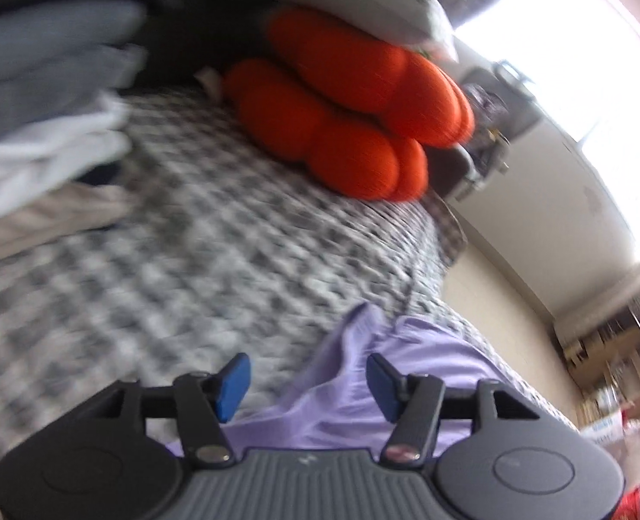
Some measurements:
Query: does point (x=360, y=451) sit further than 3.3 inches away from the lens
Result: No.
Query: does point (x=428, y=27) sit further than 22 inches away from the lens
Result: No.
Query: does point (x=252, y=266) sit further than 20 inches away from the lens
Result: No.
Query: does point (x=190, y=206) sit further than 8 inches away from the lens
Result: Yes.
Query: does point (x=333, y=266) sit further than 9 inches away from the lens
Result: Yes.
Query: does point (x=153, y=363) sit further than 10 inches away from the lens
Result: No.
